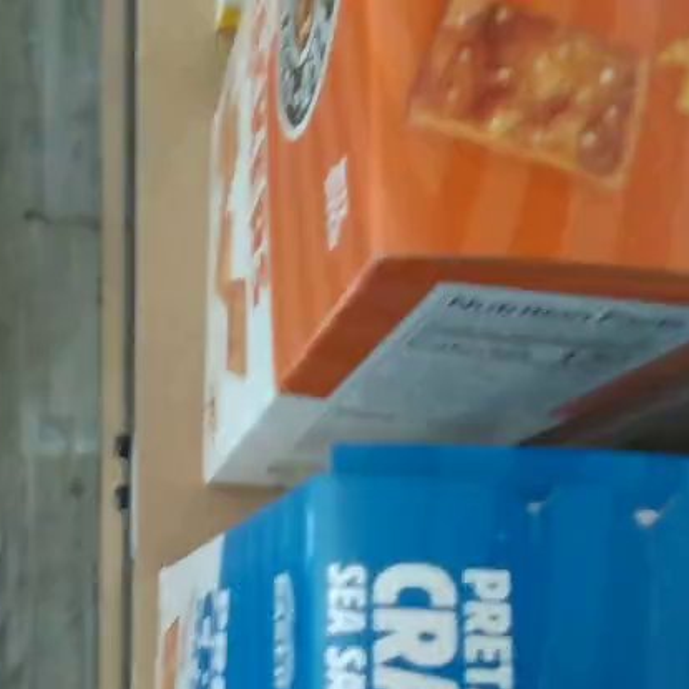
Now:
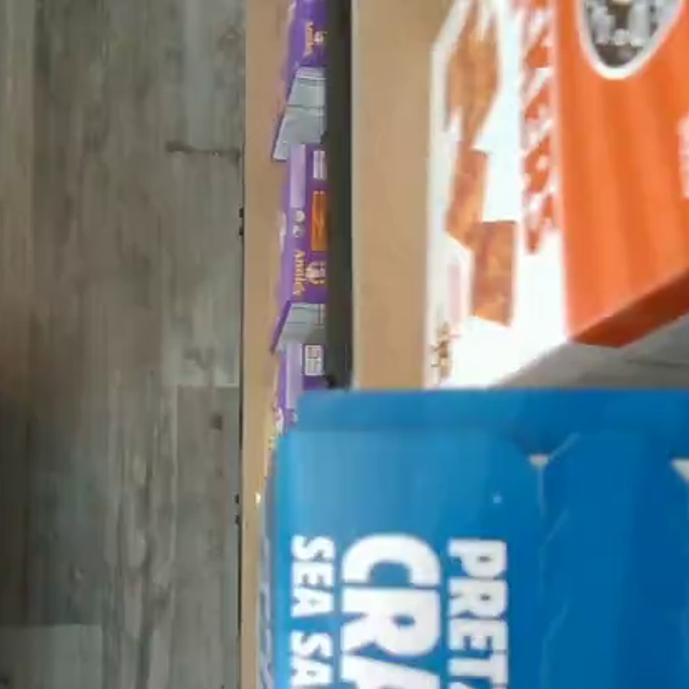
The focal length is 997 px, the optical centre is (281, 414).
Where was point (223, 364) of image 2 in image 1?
[83, 430]
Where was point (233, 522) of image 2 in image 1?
[91, 590]
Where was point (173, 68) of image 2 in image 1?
[31, 138]
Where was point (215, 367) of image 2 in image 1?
[74, 434]
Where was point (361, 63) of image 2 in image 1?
[143, 129]
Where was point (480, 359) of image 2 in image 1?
[233, 413]
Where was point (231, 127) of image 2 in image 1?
[90, 195]
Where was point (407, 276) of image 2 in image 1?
[190, 335]
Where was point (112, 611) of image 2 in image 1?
out of view
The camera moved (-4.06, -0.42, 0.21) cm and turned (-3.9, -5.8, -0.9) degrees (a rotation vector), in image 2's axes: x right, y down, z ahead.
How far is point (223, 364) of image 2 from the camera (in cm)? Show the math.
Same point in image 1: (83, 430)
Lens distortion: small
Without the rotation = (83, 430) rotated by (3.9, 5.8, 0.9) degrees = (186, 360)
Disparity in x = 186 - 223 = -37 px
Pixels from centre = 186 - 281 = -95 px
Depth = (focal length * move right - pixels from centre * move ahead) / disparity = (997 * (-4.06) - (-95) * 0.21) / (-37) = (-4047.82 - (-19.95)) / (-37) = -4027.87 / (-37) = 108.9 cm
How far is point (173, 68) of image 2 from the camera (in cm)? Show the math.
Same point in image 1: (31, 138)
Lens distortion: small
Without the rotation = (31, 138) rotated by (3.9, 5.8, 0.9) degrees = (137, 67)
Disparity in x = 137 - 173 = -36 px
Pixels from centre = 137 - 281 = -144 px
Depth = (focal length * move right - pixels from centre * move ahead) / disparity = (997 * (-4.06) - (-144) * 0.21) / (-36) = (-4047.82 - (-30.24)) / (-36) = -4017.58 / (-36) = 111.6 cm
